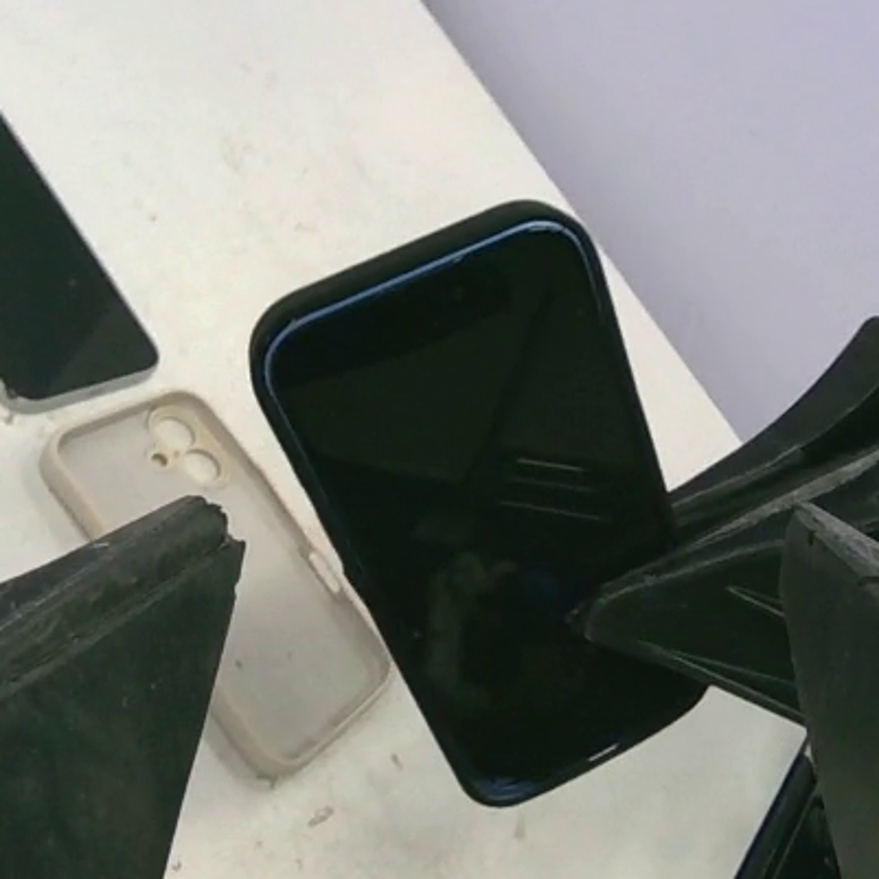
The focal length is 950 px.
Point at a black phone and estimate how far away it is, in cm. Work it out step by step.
Position in the image: (443, 378)
Endpoints: (346, 575), (649, 440)
Apparent size = √((649 - 346)² + (575 - 440)²) = 332 px
Physical size ≈ 7.4 cm
Distance = focal length · physical size / apparent size = 950 · 7.4 / 332 = 21.2 cm
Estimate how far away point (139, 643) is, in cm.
11.5
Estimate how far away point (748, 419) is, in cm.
80.7
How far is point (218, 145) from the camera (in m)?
0.515
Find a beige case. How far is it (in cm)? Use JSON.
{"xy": [152, 454], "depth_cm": 37.6}
